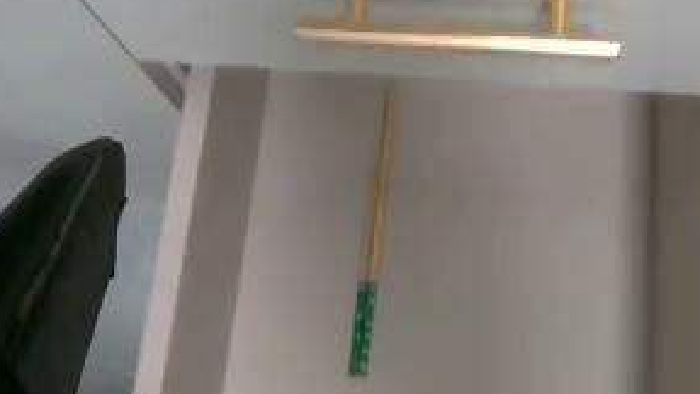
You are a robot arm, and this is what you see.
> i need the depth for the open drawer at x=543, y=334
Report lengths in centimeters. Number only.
62.4
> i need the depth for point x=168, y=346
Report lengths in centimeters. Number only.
51.6
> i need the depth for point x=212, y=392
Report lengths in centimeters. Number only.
61.3
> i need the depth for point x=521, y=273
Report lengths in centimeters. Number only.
63.6
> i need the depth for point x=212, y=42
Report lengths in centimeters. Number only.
45.5
